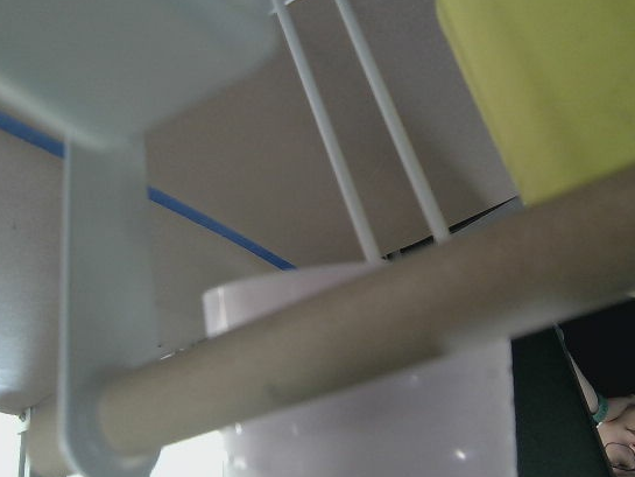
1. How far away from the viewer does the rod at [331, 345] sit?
6.6 centimetres or so.
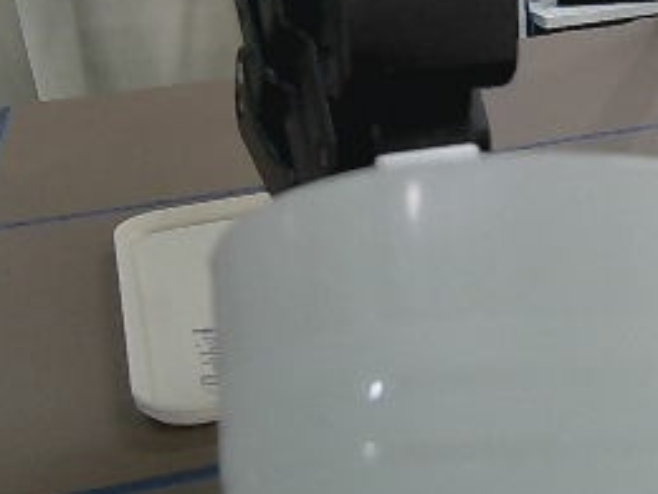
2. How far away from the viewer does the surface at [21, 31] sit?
183.7 centimetres or so.
